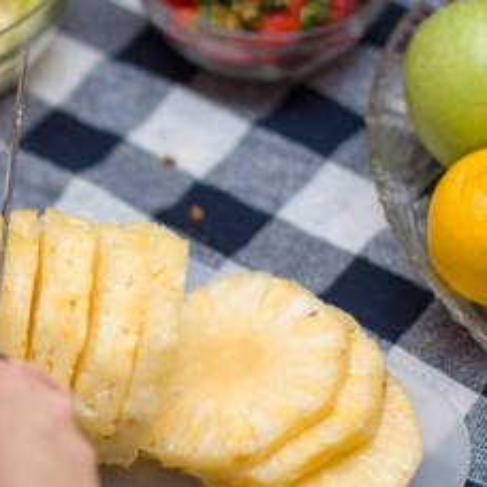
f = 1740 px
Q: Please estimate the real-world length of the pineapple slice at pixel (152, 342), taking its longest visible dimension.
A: 94 mm
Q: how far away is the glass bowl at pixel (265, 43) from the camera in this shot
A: 880 mm
